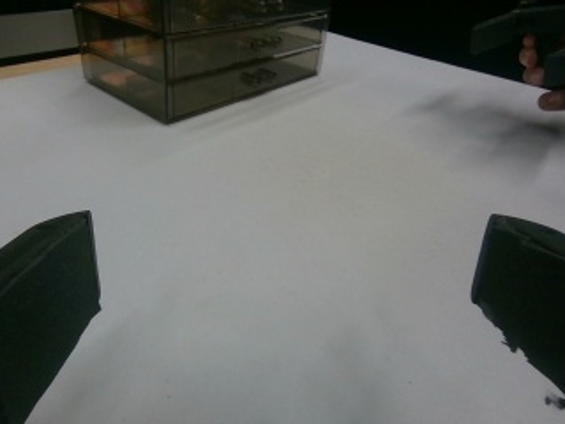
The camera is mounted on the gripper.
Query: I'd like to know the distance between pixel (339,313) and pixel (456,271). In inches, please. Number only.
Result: 3.2
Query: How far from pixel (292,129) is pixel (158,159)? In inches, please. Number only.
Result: 5.0
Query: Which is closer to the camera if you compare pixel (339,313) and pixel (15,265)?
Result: pixel (15,265)
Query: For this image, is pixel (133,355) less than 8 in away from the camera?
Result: Yep.
